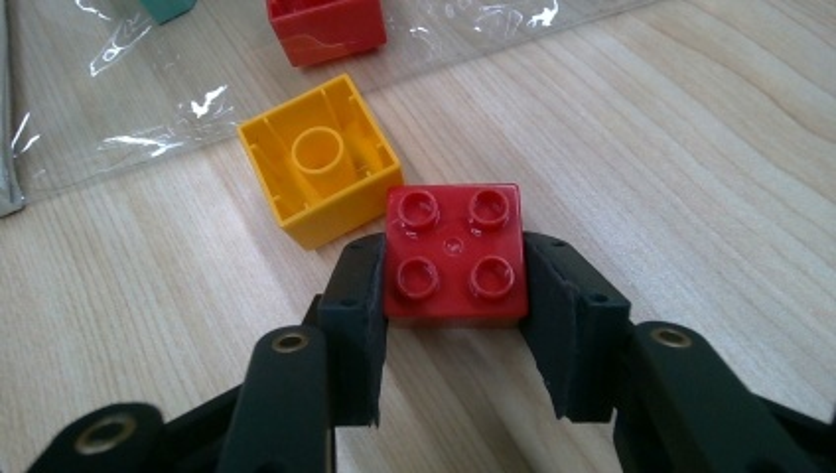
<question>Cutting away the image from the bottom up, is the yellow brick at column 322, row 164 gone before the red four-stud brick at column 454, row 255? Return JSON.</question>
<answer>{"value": "no"}</answer>
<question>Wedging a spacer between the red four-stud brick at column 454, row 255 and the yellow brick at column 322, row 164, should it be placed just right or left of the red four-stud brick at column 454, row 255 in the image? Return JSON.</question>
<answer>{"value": "left"}</answer>
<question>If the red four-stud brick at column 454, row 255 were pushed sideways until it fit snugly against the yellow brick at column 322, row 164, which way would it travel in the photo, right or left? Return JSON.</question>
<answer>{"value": "left"}</answer>
